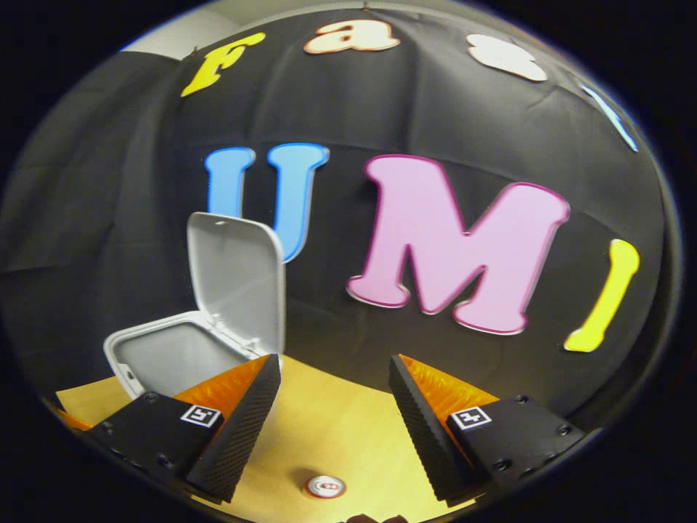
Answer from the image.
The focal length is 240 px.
viewer distance to the surface at [329, 375]:
56.6 centimetres
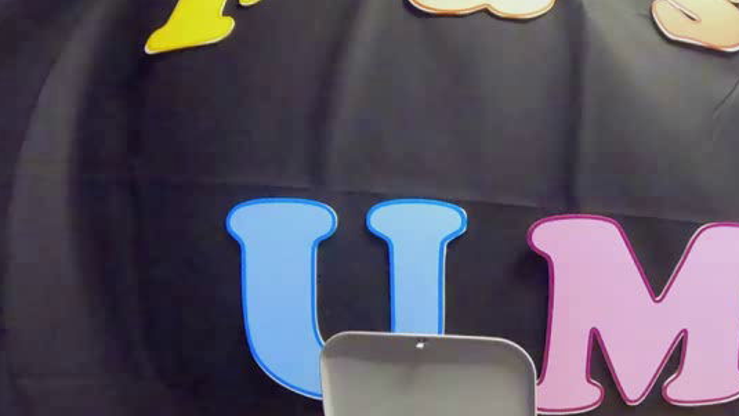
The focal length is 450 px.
viewer distance to the surface at [659, 412]:
45.2 centimetres
